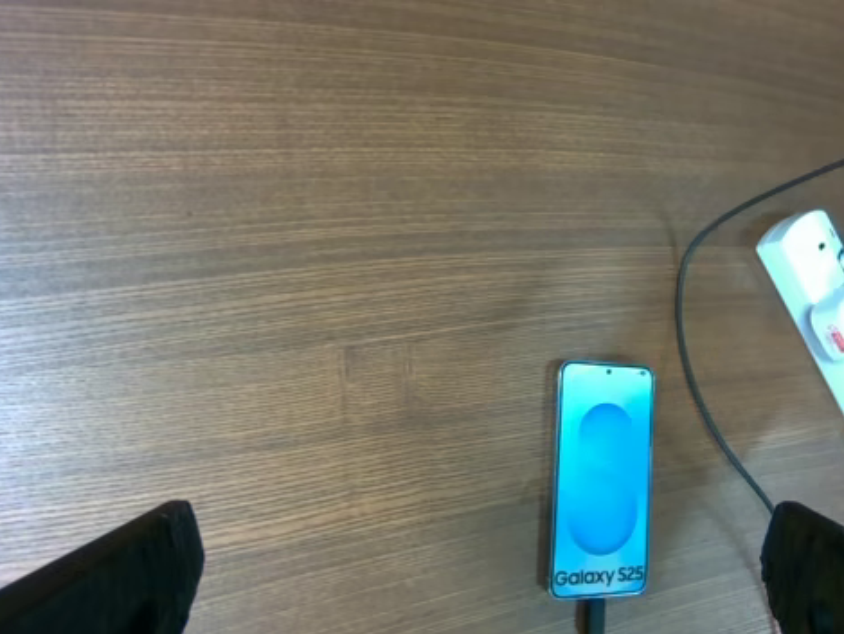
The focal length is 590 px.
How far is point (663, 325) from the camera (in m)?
0.40
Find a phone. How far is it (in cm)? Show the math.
Pixel: (601, 483)
Edge pixels: (597, 596), (606, 364)
Apparent size = √((606 − 597)² + (596 − 364)²) = 232 px
Actual size ≈ 14.3 cm
Depth = focal length × actual size ÷ apparent size = 590 × 14.3 ÷ 232 = 36.4 cm
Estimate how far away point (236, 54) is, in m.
0.32
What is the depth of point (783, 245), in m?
0.42
